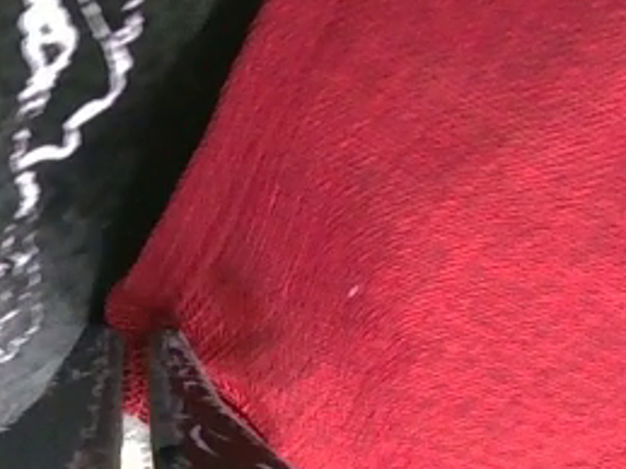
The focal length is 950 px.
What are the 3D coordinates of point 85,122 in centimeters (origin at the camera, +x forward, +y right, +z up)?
(12.6, -3.1, 1.5)

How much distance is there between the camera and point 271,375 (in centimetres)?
15.9

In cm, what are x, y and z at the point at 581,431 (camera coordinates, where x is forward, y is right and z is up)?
(17.7, 4.7, -3.5)

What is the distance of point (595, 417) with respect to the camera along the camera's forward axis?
175mm

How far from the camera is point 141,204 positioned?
0.14 m

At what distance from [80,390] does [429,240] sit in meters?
0.06

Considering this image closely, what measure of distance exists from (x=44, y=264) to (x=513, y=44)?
73 millimetres

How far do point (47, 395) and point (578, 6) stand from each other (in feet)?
0.28

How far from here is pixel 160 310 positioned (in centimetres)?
14.6

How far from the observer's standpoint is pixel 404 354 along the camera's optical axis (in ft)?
0.53

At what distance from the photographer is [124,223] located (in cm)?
13.6

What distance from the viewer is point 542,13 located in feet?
0.42

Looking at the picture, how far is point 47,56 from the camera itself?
120 millimetres

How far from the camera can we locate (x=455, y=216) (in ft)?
0.48

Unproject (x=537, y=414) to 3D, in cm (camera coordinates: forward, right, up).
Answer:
(17.3, 3.8, -3.1)

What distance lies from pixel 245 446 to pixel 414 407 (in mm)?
72

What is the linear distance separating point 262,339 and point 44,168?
4.7 centimetres

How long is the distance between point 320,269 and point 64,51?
0.172 ft
